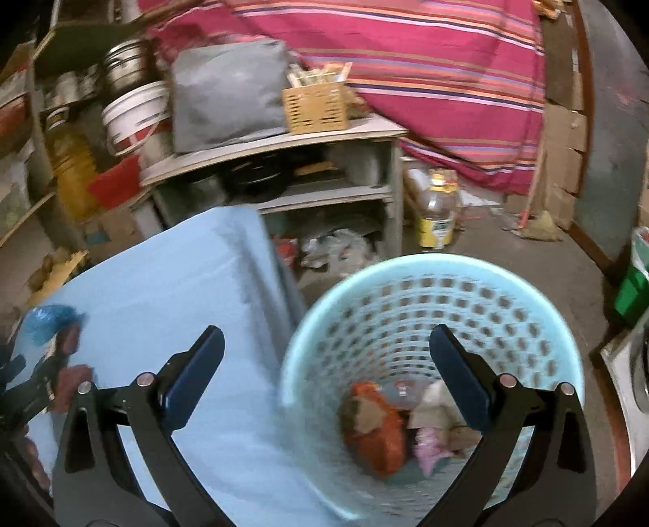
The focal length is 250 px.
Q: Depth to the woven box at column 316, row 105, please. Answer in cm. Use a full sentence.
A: The distance from the camera to the woven box at column 316, row 105 is 54.6 centimetres.
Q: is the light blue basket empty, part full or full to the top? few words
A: part full, a few items inside
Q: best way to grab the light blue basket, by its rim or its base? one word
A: Rim
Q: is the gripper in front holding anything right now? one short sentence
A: No, its jaws are open with nothing between them.
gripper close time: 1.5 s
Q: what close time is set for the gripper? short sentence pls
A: The gripper close time is set to 1.5 s.
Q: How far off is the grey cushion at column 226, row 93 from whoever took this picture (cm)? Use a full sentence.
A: The camera sees the grey cushion at column 226, row 93 at a depth of 55.7 centimetres.
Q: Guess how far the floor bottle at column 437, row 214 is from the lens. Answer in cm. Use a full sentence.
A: The camera depth at the floor bottle at column 437, row 214 is 89.1 centimetres.
